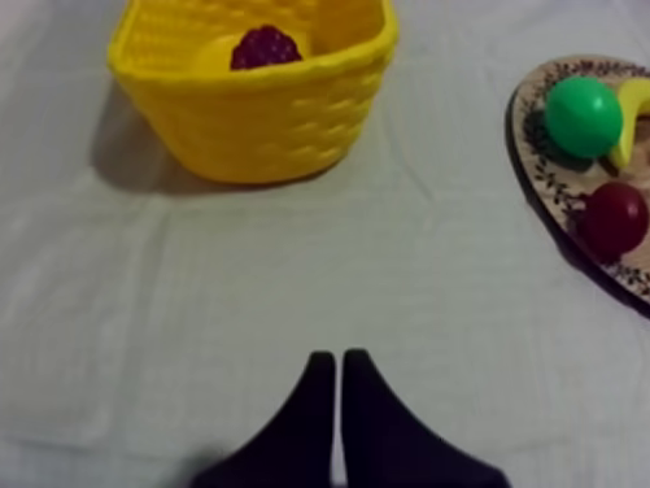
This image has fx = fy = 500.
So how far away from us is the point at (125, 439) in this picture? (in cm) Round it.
26 centimeters
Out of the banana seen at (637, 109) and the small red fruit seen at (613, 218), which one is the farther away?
the banana
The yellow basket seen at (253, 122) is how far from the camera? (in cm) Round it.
29 centimeters
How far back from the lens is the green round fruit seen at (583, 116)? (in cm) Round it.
33 centimeters
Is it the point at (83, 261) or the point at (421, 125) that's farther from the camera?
the point at (421, 125)
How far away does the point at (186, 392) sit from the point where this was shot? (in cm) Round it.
27 centimeters
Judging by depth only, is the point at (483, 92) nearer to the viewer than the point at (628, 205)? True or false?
false
